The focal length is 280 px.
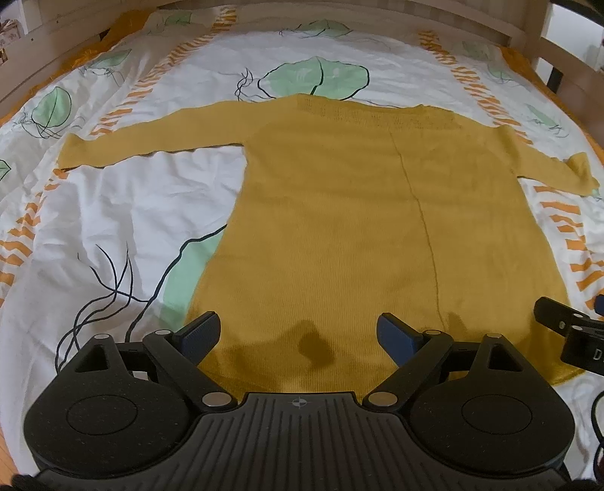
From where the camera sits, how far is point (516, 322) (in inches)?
8.25

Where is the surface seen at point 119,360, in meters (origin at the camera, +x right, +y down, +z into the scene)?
(-0.059, 0.035, 0.073)

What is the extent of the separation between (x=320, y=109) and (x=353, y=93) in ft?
0.329

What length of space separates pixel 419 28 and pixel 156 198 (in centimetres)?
128.0

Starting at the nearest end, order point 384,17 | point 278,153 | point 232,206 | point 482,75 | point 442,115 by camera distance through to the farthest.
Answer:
point 232,206 < point 278,153 < point 442,115 < point 482,75 < point 384,17

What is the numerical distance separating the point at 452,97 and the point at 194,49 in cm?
77.4

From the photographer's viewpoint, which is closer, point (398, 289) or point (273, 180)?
point (398, 289)

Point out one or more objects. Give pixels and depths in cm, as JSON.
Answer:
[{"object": "yellow sweater", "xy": [362, 234], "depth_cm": 27.7}, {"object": "white bedspread", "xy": [125, 211], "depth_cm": 29.8}]

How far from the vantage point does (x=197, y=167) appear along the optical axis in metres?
0.349

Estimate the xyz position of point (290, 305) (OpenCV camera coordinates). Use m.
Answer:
(-0.007, 0.044, 0.234)

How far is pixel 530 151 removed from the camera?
380mm

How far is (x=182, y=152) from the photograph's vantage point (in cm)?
37.0

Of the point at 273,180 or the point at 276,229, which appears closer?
the point at 276,229

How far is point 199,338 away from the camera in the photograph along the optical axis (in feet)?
0.394

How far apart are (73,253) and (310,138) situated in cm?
34.2

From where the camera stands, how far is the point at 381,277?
24.8 centimetres

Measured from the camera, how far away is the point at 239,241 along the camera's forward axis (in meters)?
0.272

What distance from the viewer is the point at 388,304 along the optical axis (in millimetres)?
231
